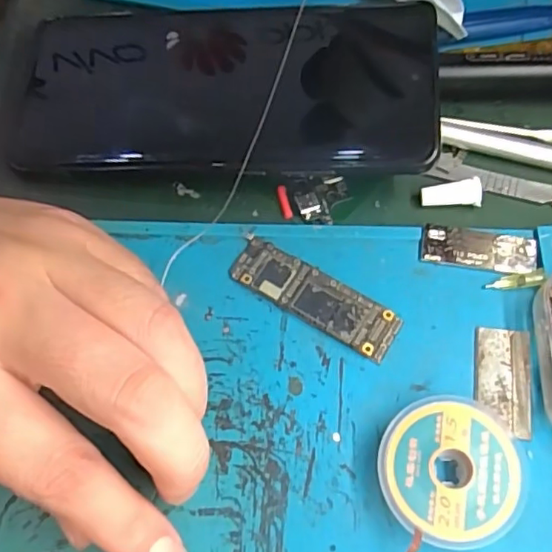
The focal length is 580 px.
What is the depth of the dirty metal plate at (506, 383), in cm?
20.2
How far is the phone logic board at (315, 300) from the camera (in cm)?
21.2
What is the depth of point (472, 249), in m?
0.220
